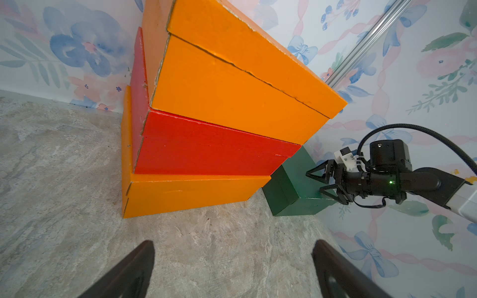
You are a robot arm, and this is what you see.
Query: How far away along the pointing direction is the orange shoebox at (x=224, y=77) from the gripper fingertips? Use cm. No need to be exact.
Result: 15 cm.
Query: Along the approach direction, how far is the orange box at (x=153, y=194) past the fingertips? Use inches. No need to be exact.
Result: 7 in.
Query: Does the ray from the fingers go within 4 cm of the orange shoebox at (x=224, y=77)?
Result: No.
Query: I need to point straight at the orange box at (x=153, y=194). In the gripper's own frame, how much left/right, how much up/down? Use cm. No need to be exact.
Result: 14 cm to the left; 11 cm down.
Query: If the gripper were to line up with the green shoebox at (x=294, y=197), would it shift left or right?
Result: Right.
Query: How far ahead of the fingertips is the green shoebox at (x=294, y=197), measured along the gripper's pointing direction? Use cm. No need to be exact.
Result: 32 cm.
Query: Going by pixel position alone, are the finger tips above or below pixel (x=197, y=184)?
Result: Below.
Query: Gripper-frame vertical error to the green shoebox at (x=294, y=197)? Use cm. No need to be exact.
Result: 24 cm down.
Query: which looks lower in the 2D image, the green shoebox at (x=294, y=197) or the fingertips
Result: The fingertips.
